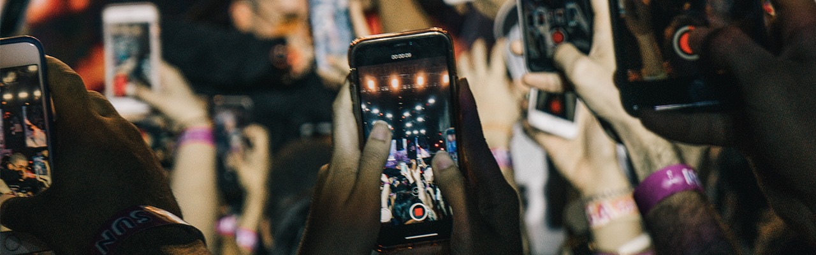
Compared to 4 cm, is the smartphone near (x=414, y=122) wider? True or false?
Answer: true
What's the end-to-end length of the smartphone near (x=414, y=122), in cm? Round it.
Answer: around 14 cm
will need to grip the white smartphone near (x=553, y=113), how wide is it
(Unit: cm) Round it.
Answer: around 6 cm
